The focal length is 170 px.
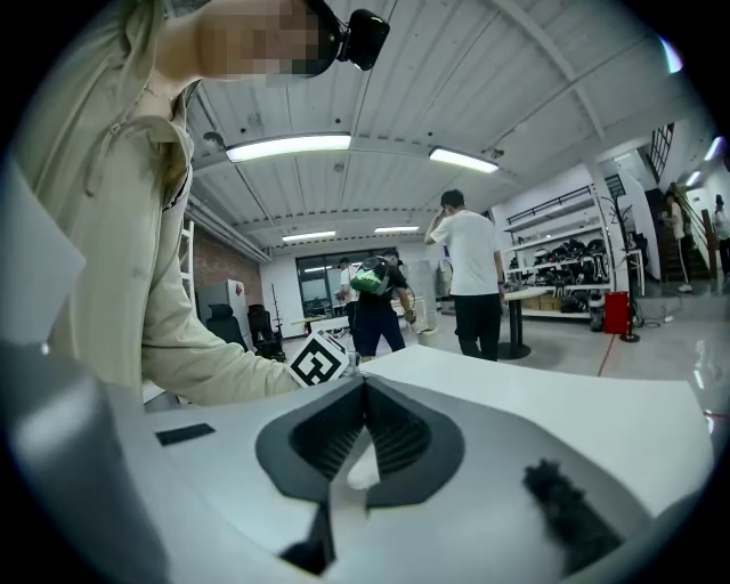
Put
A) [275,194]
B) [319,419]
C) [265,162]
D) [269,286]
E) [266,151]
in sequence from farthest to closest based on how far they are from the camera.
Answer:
[269,286]
[275,194]
[265,162]
[266,151]
[319,419]

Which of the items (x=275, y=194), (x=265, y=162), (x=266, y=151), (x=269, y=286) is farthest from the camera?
(x=269, y=286)

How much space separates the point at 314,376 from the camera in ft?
0.694

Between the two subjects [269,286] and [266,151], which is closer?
[266,151]

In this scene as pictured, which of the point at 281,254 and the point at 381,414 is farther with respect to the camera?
the point at 281,254

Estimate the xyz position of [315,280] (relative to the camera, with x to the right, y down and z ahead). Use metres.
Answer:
(-1.217, -0.299, 4.075)

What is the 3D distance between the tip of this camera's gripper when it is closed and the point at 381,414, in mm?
31

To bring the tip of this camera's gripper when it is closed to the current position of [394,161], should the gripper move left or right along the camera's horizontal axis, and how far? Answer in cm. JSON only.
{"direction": "right", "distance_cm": 37.8}

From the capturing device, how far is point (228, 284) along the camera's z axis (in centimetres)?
188.1

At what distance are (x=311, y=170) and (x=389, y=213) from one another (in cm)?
180.4

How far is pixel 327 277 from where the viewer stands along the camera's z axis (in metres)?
4.092

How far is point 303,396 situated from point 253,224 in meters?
3.707

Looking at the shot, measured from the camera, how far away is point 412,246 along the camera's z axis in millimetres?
4072

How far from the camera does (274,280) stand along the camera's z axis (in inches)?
156.26

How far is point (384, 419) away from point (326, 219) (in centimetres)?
340.8

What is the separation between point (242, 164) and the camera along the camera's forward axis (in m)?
1.490

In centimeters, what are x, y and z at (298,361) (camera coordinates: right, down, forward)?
(-9.3, 9.5, 21.9)

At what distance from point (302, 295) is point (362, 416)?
423.9cm

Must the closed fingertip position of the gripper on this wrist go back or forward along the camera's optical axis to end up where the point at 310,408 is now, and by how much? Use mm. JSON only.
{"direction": "back", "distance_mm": 38}

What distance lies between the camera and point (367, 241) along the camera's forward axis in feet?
13.670

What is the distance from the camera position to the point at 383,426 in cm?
8.5

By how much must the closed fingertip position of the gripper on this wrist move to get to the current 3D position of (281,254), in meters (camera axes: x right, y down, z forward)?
(-2.097, -0.987, 3.889)

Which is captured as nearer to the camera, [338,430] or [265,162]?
[338,430]

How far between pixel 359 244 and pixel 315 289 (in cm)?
154.1

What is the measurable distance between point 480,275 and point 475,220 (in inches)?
15.05

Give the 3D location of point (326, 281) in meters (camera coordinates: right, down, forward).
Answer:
(-0.936, -0.270, 4.089)

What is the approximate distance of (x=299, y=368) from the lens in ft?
0.705
